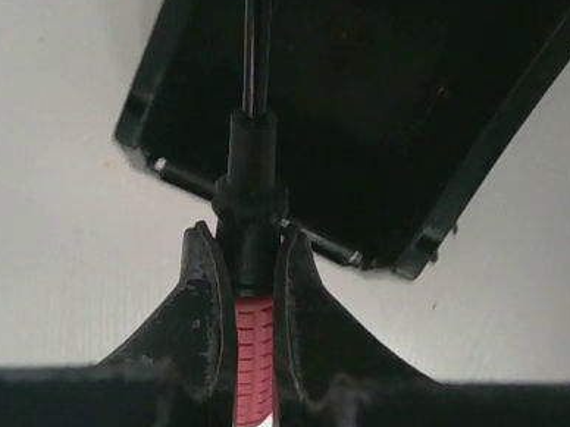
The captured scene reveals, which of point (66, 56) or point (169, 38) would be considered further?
point (66, 56)

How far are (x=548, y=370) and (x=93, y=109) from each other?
27.9 centimetres

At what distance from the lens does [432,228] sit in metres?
0.233

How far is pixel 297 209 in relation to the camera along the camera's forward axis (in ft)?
0.903

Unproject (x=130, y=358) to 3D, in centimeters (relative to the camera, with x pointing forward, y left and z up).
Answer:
(7.7, 1.9, -1.7)

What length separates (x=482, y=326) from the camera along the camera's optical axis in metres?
0.346

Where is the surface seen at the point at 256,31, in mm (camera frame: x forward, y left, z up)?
(119, 6, 35)

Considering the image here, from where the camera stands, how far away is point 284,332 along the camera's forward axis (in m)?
0.089

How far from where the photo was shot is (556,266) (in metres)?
0.321

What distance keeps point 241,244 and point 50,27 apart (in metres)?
0.217

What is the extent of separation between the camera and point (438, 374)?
1.201ft

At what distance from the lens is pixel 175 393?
3.9 centimetres

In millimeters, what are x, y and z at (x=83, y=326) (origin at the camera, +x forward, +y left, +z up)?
(387, 123, -68)

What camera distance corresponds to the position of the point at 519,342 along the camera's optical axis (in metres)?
0.348

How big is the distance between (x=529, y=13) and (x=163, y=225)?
21.4cm

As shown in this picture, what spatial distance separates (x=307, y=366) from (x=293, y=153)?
0.203 meters

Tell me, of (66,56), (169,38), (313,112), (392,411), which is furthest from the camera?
(66,56)

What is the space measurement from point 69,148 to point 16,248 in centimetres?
7.9

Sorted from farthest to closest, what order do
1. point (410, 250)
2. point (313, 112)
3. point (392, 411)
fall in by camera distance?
point (313, 112), point (410, 250), point (392, 411)

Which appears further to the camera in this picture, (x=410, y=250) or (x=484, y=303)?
(x=484, y=303)

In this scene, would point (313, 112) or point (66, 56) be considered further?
point (66, 56)

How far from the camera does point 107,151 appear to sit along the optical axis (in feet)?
1.060

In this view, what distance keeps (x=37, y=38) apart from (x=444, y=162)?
0.657 feet
